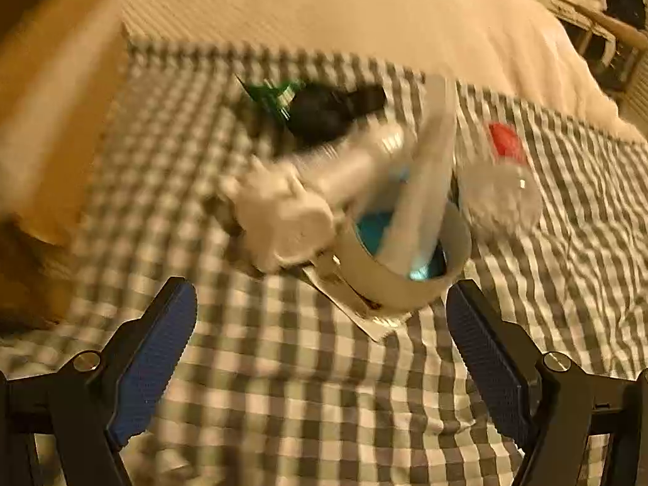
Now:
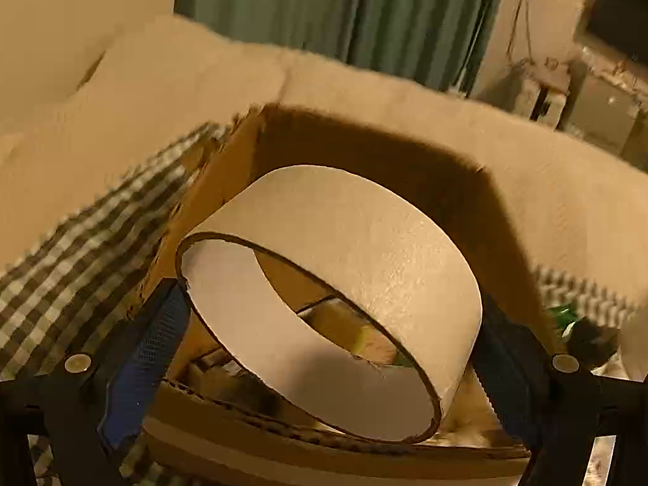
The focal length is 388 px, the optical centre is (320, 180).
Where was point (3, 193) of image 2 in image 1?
out of view
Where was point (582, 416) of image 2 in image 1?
on the gripper
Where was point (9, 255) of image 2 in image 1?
out of view
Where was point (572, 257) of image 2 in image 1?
[323, 39]
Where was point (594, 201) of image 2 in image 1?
out of view
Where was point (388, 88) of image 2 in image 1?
out of view
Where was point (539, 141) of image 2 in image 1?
out of view
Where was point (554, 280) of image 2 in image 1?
[291, 63]
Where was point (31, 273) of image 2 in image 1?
out of view
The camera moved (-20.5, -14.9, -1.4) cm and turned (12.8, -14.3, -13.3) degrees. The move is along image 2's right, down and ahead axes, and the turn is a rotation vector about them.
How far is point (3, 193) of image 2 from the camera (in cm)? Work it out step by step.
In image 1: out of view, so can't triangulate
Estimated depth ≈ 34.5 cm
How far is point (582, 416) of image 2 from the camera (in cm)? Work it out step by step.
In image 1: it moves with the camera, so can't triangulate
Estimated depth ≈ 5.2 cm
